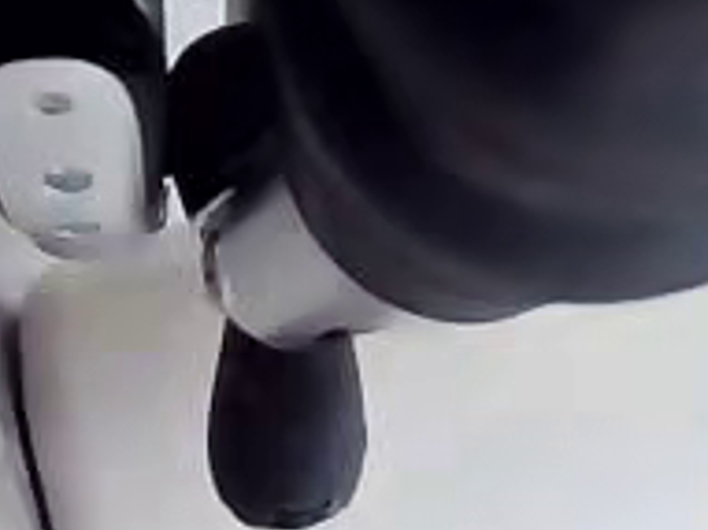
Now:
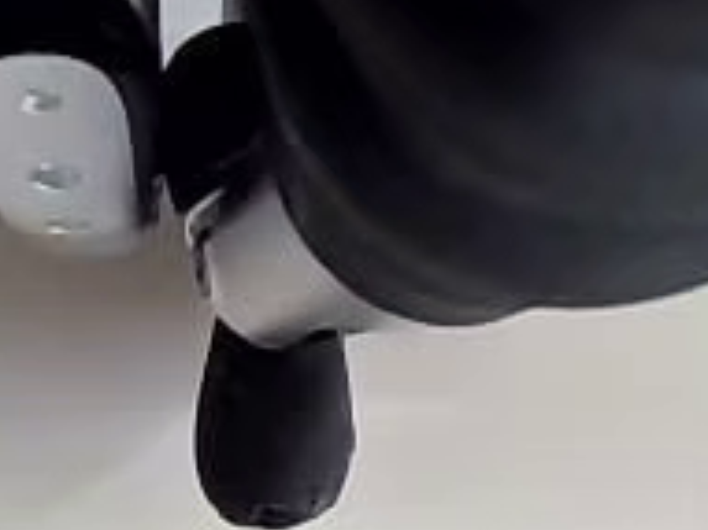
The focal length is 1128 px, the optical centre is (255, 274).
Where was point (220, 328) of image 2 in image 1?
on the gripper
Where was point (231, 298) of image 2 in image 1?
on the gripper
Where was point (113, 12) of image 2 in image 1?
on the gripper
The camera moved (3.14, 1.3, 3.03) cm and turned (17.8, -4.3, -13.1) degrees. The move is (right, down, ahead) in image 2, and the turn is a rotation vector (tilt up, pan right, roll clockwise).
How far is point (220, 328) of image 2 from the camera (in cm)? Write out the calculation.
In image 1: it moves with the camera, so can't triangulate
Depth by eye ≈ 12.1 cm
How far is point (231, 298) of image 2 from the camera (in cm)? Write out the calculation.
In image 1: it moves with the camera, so can't triangulate
Depth by eye ≈ 11.2 cm
